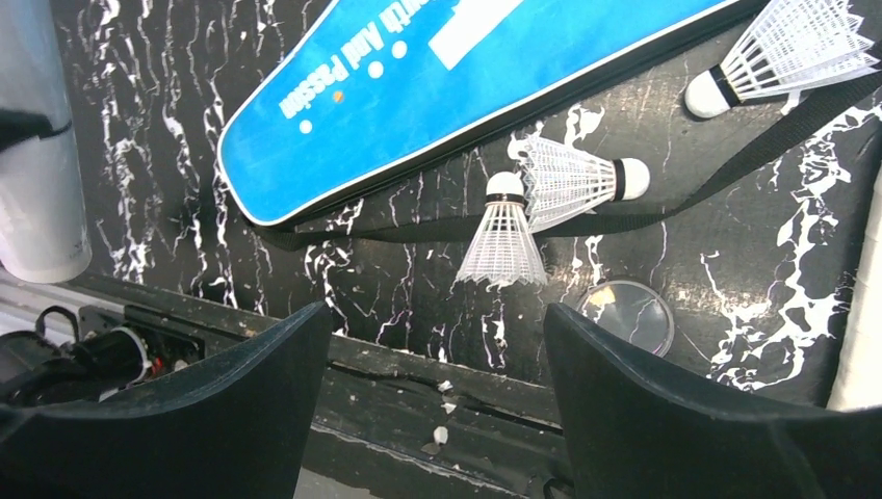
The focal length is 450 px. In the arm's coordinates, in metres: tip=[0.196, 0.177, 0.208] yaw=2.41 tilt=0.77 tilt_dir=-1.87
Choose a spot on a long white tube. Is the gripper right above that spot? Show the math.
Long white tube: at (855, 394)
Spot straight below the gripper: (533, 244)
Error right in the image ≈ 0.187 m
Error up in the image ≈ -0.078 m
Image right, in the arm's axes = (cos(yaw), sin(yaw)) = (cos(2.41), sin(2.41)) = (-0.744, 0.668)
Image up, in the arm's axes = (-sin(yaw), cos(yaw)) = (-0.668, -0.744)
Move = error right · image right + error up · image up = 0.187 · (-0.744, 0.668) + (-0.078) · (-0.668, -0.744) = (-0.087, 0.183) m
Goal = tip + move = (0.196, 0.177) + (-0.087, 0.183) = (0.109, 0.360) m
Length of the move = √((-0.087)² + 0.183²) = 0.203 m
Lined up (within 0.02 m)? 0.203 ≥ 0.02, so no
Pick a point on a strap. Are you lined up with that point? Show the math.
Strap: at (831, 99)
Spot straight below the gripper: (533, 244)
Error right in the image ≈ 0.161 m
Error up in the image ≈ 0.089 m
Image right, in the arm's axes = (cos(yaw), sin(yaw)) = (cos(2.41), sin(2.41)) = (-0.744, 0.668)
Image up, in the arm's axes = (-sin(yaw), cos(yaw)) = (-0.668, -0.744)
Move = error right · image right + error up · image up = 0.161 · (-0.744, 0.668) + 0.089 · (-0.668, -0.744) = (-0.179, 0.041) m
Goal = tip + move = (0.196, 0.177) + (-0.179, 0.041) = (0.017, 0.218) m
Length of the move = √((-0.179)² + 0.041²) = 0.184 m
Lined up (within 0.02 m)? 0.184 ≥ 0.02, so no
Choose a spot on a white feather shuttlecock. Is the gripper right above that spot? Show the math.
White feather shuttlecock: at (503, 260)
Spot straight below the gripper: (533, 244)
Error right in the image ≈ -0.015 m
Error up in the image ≈ -0.008 m
Image right, in the arm's axes = (cos(yaw), sin(yaw)) = (cos(2.41), sin(2.41)) = (-0.744, 0.668)
Image up, in the arm's axes = (-sin(yaw), cos(yaw)) = (-0.668, -0.744)
Move = error right · image right + error up · image up = -0.015 · (-0.744, 0.668) + (-0.008) · (-0.668, -0.744) = (0.017, -0.004) m
Goal = tip + move = (0.196, 0.177) + (0.017, -0.004) = (0.213, 0.173) m
Length of the move = √(0.017² + (-0.004)²) = 0.017 m
Lined up (within 0.02 m)? 0.017 < 0.02, so yes
